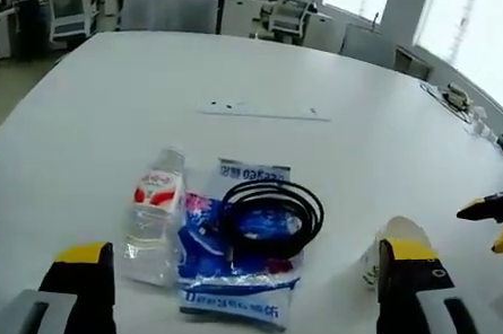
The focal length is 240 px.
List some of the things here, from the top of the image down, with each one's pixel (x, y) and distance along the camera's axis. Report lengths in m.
1. office chair: [362, 44], 1.349 m
2. white ruler: [214, 107], 0.468 m
3. black coiled cable: [275, 195], 0.288 m
4. clear plastic bottle: [149, 253], 0.195 m
5. blue snack bag: [215, 280], 0.197 m

